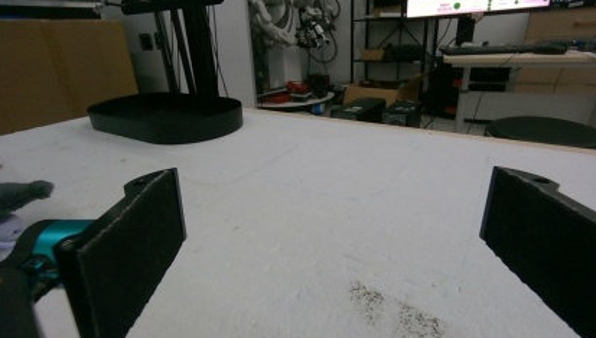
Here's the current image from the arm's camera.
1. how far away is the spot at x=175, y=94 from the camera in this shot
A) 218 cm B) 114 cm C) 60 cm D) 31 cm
C) 60 cm
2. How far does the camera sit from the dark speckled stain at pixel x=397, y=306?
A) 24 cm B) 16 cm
B) 16 cm
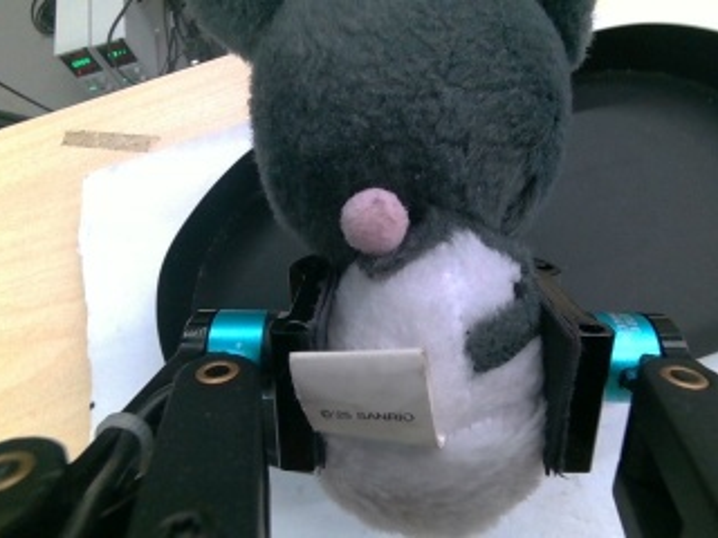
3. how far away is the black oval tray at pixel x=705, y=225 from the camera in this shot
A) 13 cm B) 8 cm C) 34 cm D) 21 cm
D) 21 cm
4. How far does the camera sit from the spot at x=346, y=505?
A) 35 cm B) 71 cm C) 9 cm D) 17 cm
C) 9 cm
